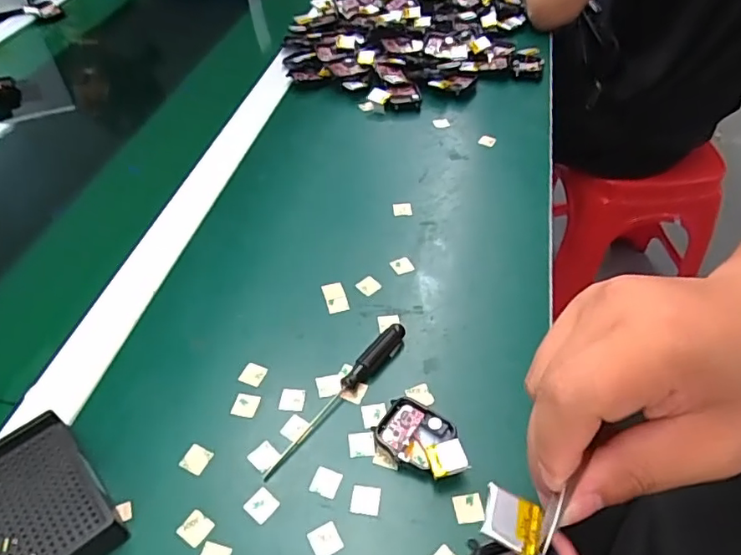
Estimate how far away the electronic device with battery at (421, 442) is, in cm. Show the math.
Edge pixels: (383, 416), (468, 468)
Real size across the line of sight ≈ 6.0 cm
Size in the image = √((468 − 383)² + (468 − 416)²) = 100 px
Focal length ≈ 550 px
Depth = focal length × real size ÷ size in the image = 550 × 6.0 ÷ 100 = 33.0 cm
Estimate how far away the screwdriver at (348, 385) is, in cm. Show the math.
Edge pixels: (405, 332), (264, 474)
Real size across the line of sight ≈ 12.9 cm
Size in the image = √((405 − 264)² + (474 − 332)²) = 200 px
Depth = focal length × real size ÷ size in the image = 550 × 12.9 ÷ 200 = 35.5 cm
